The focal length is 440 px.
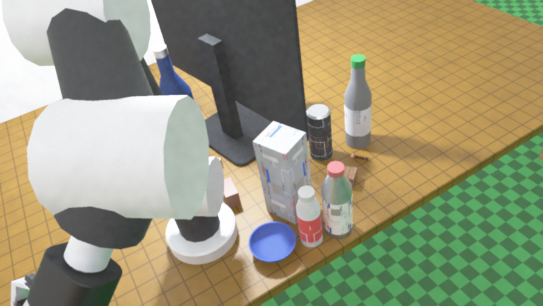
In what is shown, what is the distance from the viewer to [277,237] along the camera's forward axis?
89.7 cm

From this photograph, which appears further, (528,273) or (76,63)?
(528,273)

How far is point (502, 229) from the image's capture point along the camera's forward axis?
188.4 centimetres

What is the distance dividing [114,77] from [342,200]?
1.648 feet

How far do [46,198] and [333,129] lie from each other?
2.737 ft

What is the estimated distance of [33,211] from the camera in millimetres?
1048

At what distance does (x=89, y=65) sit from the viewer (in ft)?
1.358

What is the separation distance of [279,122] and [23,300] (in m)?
0.615

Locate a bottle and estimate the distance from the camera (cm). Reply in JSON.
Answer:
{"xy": [309, 217], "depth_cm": 81.2}

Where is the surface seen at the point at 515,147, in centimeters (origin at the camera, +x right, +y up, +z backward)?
(56.5, 1.3, -102.9)

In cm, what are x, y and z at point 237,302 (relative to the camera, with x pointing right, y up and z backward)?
(-6.1, -27.1, -80.8)

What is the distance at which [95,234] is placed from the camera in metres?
0.379

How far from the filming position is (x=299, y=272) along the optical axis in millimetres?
837

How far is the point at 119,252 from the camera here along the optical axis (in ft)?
3.035

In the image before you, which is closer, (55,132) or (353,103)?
(55,132)

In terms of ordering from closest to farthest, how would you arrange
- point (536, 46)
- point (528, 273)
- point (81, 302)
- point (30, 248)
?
point (81, 302) < point (30, 248) < point (536, 46) < point (528, 273)

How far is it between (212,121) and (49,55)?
70.6 centimetres

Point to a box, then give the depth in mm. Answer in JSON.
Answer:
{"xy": [282, 168], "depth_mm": 817}

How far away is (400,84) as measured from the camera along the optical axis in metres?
1.227
